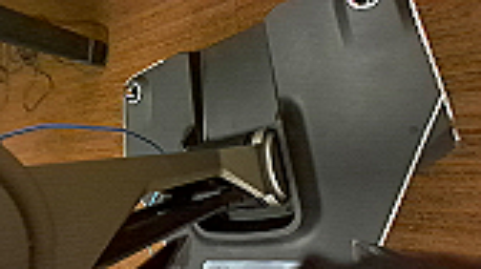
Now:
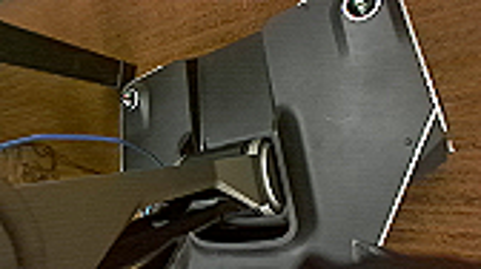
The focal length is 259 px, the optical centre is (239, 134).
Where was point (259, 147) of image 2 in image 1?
[263, 136]
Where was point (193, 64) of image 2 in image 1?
[196, 56]
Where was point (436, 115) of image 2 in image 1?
[442, 104]
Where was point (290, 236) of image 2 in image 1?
[293, 227]
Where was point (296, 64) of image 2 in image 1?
[299, 54]
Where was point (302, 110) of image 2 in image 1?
[305, 100]
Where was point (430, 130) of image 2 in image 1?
[436, 118]
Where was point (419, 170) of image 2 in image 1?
[425, 158]
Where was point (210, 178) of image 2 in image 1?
[215, 167]
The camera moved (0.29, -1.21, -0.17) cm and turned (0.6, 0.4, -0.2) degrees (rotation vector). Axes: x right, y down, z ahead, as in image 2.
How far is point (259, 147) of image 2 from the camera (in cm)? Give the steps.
Same point in image 1: (263, 136)
Lens distortion: small
Without the rotation = (263, 136) rotated by (-0.6, -0.4, 0.2) degrees = (261, 139)
Shift in y = 139 - 147 = -8 px, too small to triangulate
Depth ≈ 40.1 cm
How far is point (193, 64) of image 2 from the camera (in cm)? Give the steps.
Same point in image 1: (196, 56)
Lens distortion: small
Without the rotation = (196, 56) rotated by (-0.6, -0.4, 0.2) degrees = (195, 59)
Shift in y = 59 - 64 = -5 px, too small to triangulate
Depth ≈ 61.2 cm
